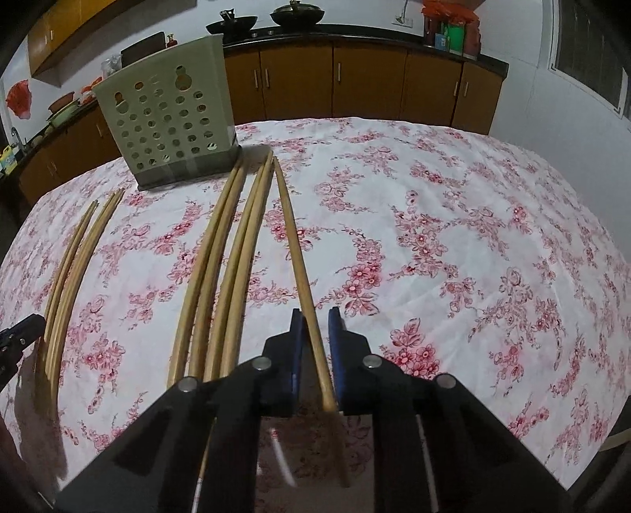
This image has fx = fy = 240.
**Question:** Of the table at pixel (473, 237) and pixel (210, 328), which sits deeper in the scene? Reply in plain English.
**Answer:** Between the table at pixel (473, 237) and pixel (210, 328), the object deeper in the scene is the table at pixel (473, 237).

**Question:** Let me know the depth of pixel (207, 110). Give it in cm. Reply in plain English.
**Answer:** Measured from the camera, pixel (207, 110) is 17.7 cm away.

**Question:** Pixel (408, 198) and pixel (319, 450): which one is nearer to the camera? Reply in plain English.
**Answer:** Between pixel (408, 198) and pixel (319, 450), the one closer to the camera is pixel (319, 450).

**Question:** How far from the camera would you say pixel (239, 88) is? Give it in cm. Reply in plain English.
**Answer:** The camera's distance to pixel (239, 88) comes out to 104.3 cm.

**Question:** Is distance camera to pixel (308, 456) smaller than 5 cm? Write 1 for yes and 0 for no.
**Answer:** 0

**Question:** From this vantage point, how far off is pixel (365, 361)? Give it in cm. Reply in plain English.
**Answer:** Pixel (365, 361) sits 7.6 cm from the camera.

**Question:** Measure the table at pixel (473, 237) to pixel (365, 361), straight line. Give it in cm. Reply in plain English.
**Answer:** Going straight from the table at pixel (473, 237) to pixel (365, 361) covers 15.9 cm.

